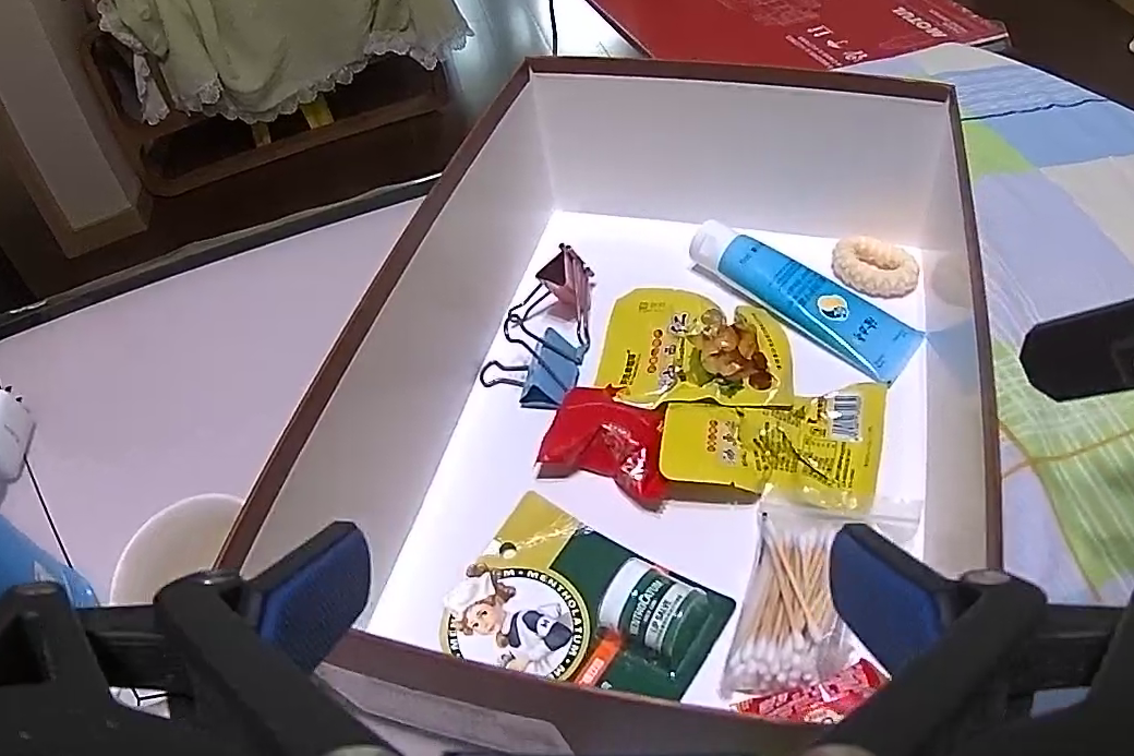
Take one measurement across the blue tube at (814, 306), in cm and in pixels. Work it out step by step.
Physical span ≈ 13.8 cm
Edges: (697, 237), (907, 362)
Span in pixels = √((907 - 697)² + (362 - 237)²) = 244 px
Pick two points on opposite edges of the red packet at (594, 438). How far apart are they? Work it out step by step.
Physical span ≈ 5.6 cm
Edges: (549, 424), (659, 458)
Span in pixels = √((659 - 549)² + (458 - 424)²) = 115 px
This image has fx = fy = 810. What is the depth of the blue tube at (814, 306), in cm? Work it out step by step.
Depth = focal length · physical span / span in pixels = 810 · 13.8 / 244 = 45.8 cm
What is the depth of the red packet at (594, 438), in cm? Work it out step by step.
Depth = focal length · physical span / span in pixels = 810 · 5.6 / 115 = 39.4 cm
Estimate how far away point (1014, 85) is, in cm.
60.3
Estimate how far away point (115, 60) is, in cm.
175.0
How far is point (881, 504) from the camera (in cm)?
35.3
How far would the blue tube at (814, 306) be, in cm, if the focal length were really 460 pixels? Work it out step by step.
Depth = focal length · physical span / span in pixels = 460 · 13.8 / 244 = 26.0 cm
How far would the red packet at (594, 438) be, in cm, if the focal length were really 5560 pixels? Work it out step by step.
Depth = focal length · physical span / span in pixels = 5560 · 5.6 / 115 = 270.7 cm
